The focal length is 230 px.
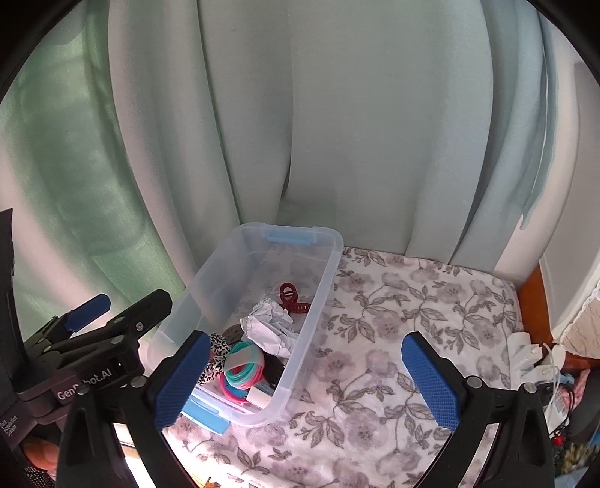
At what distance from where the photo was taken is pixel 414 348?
3.64 inches

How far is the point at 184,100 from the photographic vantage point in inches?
10.25

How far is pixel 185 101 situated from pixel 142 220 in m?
0.223

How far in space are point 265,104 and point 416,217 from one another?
34.4 centimetres

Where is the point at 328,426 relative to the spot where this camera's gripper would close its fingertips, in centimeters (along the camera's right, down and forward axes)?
(3.6, 20.1, 14.8)

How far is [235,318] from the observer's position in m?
0.453

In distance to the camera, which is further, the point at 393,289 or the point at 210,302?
the point at 393,289

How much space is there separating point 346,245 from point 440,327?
0.932 feet

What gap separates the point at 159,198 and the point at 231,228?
0.182 meters

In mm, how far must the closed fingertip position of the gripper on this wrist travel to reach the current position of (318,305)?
131

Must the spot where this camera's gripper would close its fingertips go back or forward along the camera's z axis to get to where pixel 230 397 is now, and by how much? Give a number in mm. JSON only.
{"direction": "forward", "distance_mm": 153}

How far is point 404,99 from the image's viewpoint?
250 millimetres

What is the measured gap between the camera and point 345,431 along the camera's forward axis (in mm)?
267

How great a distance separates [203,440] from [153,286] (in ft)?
1.024

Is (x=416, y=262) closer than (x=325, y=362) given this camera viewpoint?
No

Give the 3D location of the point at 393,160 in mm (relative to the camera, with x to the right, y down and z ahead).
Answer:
(149, -172, 333)

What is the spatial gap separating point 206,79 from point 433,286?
23.00 inches

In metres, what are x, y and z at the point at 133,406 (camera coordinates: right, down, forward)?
(-0.056, 0.046, 0.049)

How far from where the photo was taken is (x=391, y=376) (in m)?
0.318

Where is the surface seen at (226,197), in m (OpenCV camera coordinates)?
(-0.149, -0.130, 0.416)

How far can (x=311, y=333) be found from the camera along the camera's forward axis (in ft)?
0.764

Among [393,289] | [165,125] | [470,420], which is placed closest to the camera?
[470,420]

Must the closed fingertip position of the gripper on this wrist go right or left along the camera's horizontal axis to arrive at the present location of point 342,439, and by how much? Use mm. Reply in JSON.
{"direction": "right", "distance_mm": 56}

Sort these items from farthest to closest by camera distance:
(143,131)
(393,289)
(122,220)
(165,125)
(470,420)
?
(393,289) → (122,220) → (165,125) → (143,131) → (470,420)

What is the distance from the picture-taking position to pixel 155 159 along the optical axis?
0.262 m

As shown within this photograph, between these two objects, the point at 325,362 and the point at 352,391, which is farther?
the point at 325,362

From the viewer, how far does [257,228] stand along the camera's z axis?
405 mm
